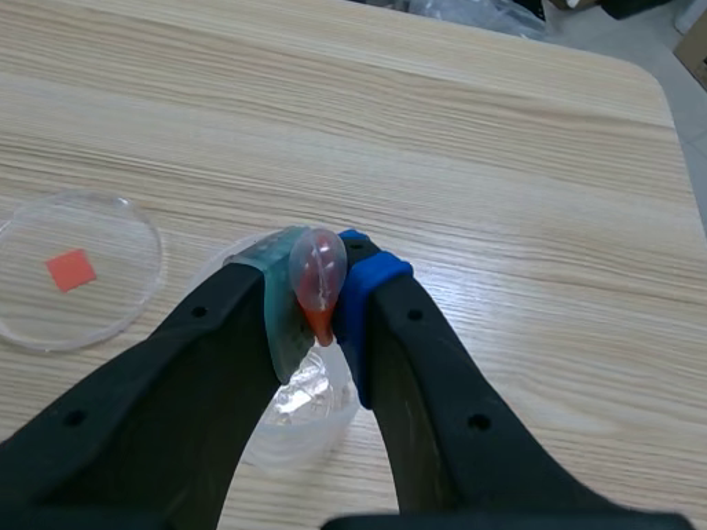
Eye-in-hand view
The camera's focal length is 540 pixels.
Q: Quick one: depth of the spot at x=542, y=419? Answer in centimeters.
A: Roughly 28.1 centimeters
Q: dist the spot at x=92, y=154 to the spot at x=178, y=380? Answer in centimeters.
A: Roughly 29.3 centimeters
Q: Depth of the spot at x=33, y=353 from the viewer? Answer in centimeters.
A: Roughly 26.6 centimeters
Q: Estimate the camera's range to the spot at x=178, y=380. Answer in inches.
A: Roughly 3.1 inches
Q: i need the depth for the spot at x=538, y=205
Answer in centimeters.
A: Roughly 35.2 centimeters
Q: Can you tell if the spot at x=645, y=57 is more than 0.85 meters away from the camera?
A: Yes
